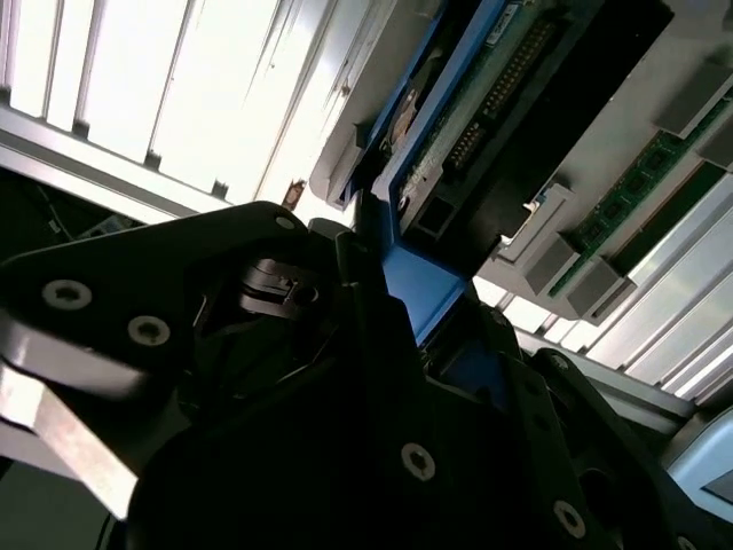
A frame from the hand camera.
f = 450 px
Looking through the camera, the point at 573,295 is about 297 mm away.
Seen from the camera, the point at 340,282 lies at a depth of 108 mm.
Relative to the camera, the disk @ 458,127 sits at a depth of 114 mm.
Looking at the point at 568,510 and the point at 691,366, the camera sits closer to the point at 568,510.
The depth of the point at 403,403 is 74 mm.
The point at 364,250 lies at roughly 123 mm from the camera.
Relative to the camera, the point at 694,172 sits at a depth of 256 mm.
